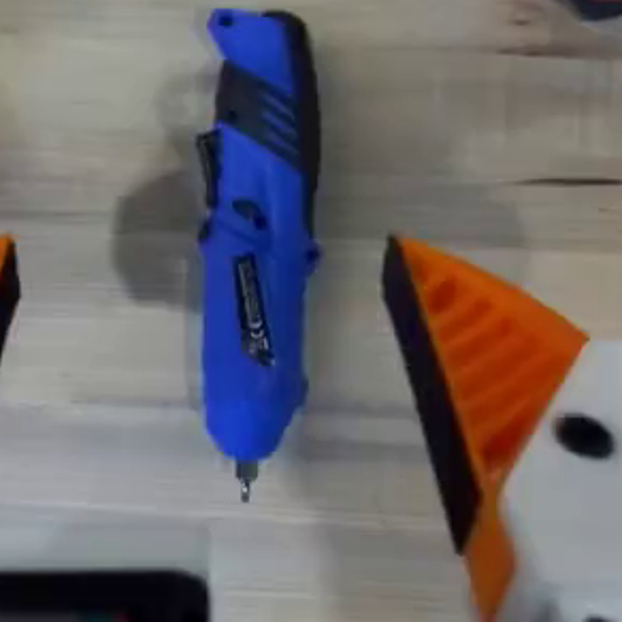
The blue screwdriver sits 337 millimeters from the camera.
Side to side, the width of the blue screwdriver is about 52 millimeters.
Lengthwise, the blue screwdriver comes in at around 201 millimeters.
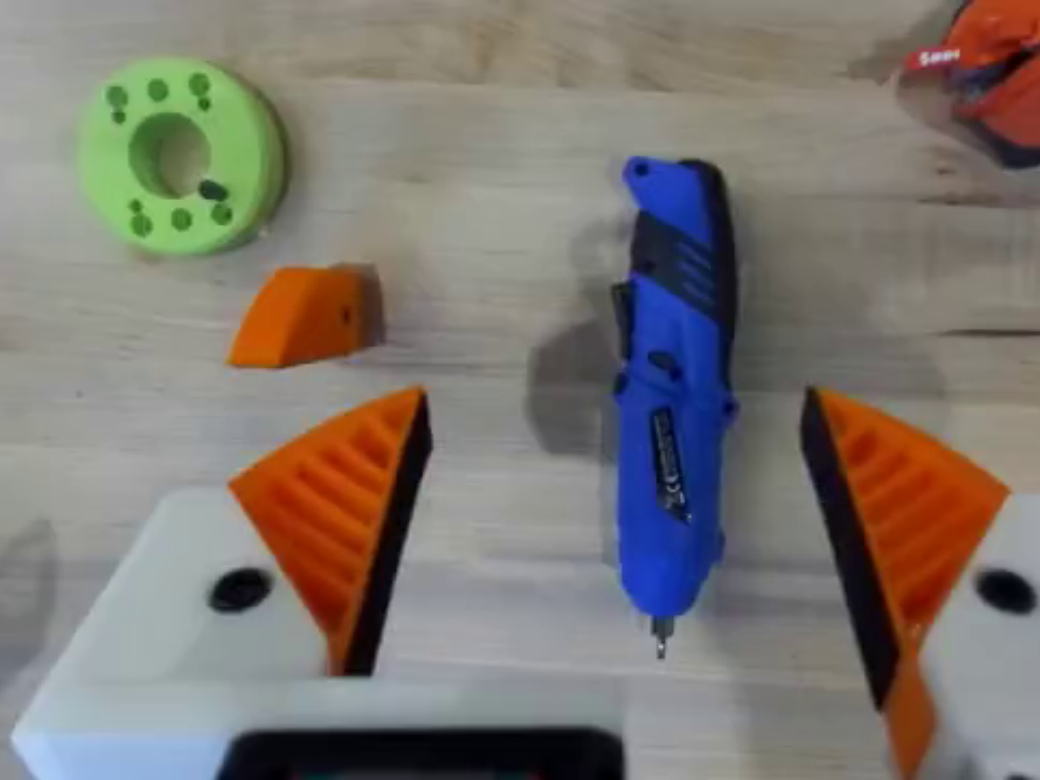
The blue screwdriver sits 337 millimeters from the camera.
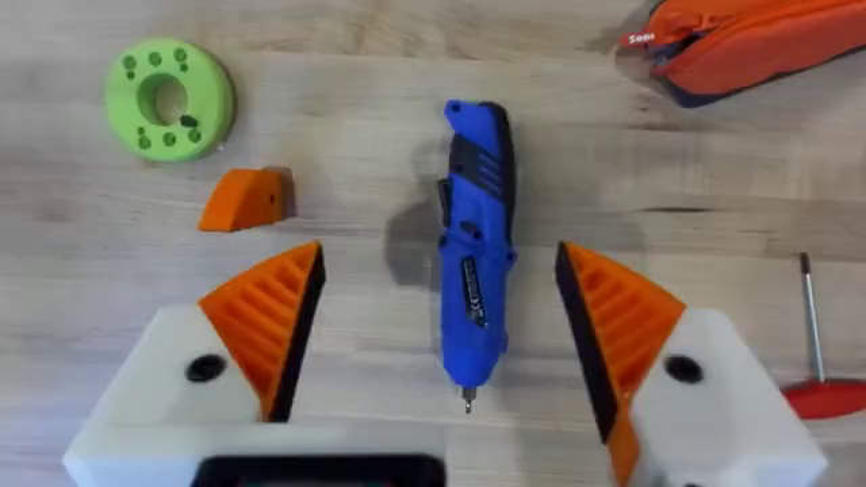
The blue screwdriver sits 338 millimeters from the camera.
